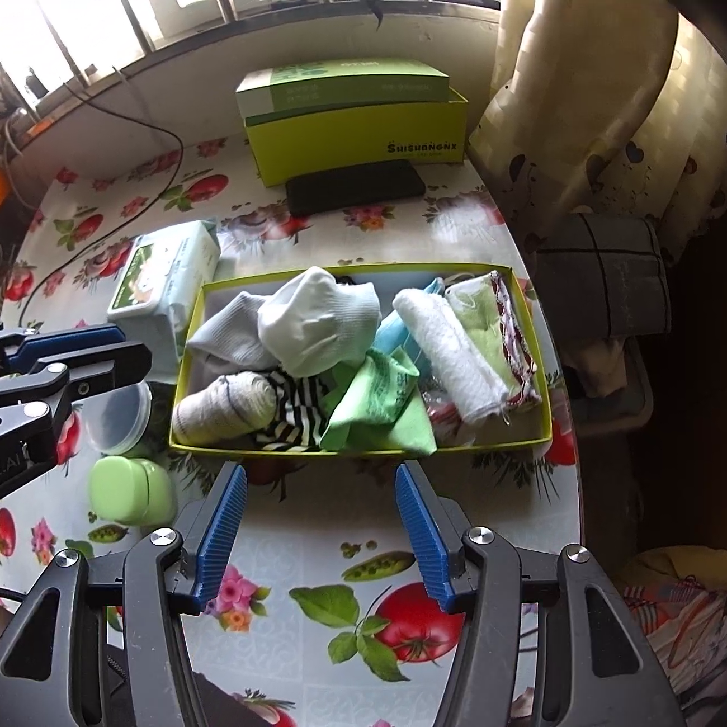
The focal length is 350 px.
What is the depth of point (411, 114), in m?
0.31
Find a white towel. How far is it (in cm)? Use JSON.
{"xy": [479, 392], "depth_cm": 19.0}
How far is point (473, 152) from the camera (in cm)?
36.7
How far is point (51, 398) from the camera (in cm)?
8.6
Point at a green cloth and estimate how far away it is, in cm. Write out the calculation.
Pixel: (376, 405)
Edges: (378, 450), (382, 353)
Span in pixels = √((382 - 378)² + (450 - 353)²) = 97 px
True span ≈ 6.6 cm
Distance from the camera = focal length × true span / span in pixels = 350 × 6.6 / 97 = 23.8 cm
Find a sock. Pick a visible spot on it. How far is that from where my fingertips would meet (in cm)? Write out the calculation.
Where the fingertips would meet: pixel (321, 475), depth ≈ 12.9 cm
Sock: pixel (236, 405), depth ≈ 22.4 cm
Forward = object depth - fingertip depth = 22.4 - 12.9 = 9.5 cm
Right of the fingertips ≈ -5.5 cm
Down from the fingertips ≈ -2.0 cm
Total distance = √(forward² + right² + down²) = √(9.5² + (-5.5)² + (-2.0)²) = 11.2 cm
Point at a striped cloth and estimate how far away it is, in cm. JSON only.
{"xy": [298, 423], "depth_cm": 23.7}
